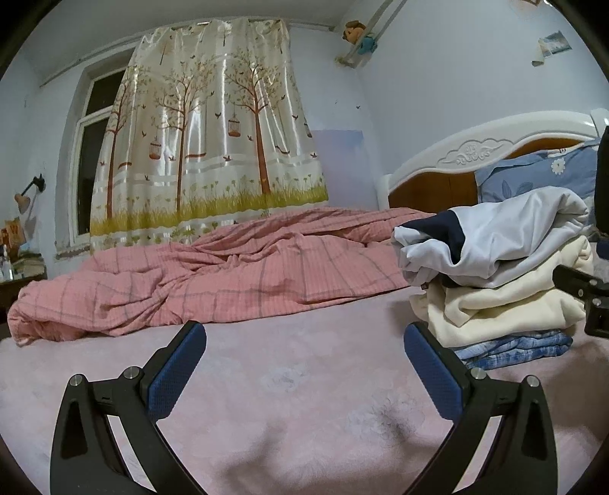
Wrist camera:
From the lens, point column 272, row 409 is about 8 in away.
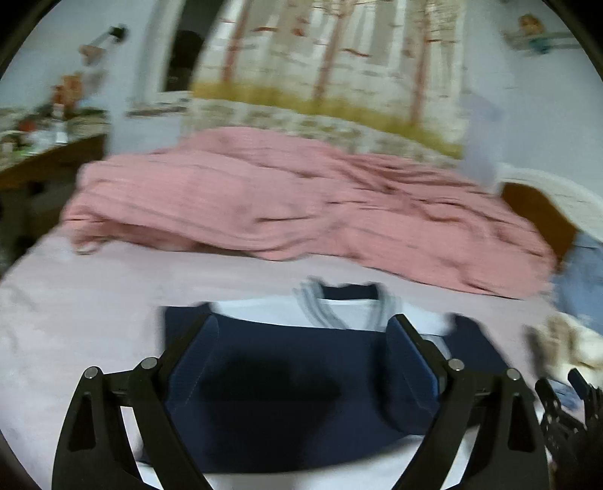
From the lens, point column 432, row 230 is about 20 in away.
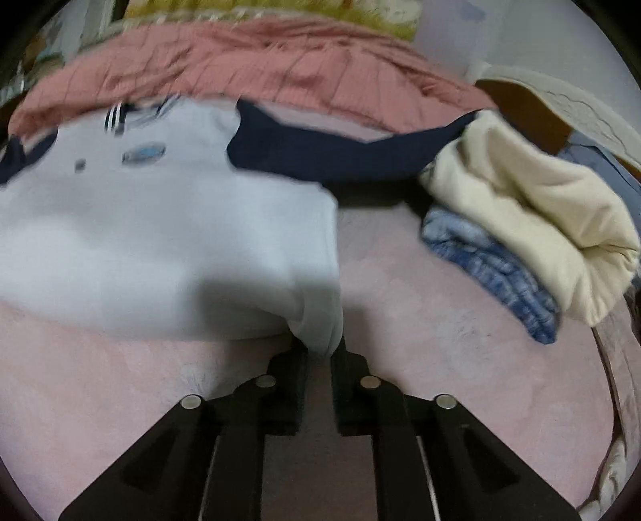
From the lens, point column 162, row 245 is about 5 in away.
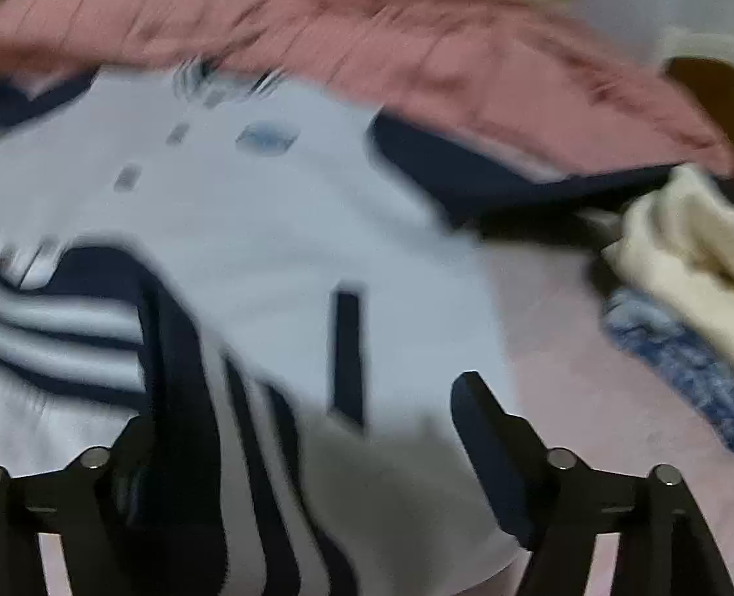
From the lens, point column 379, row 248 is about 11 in away.
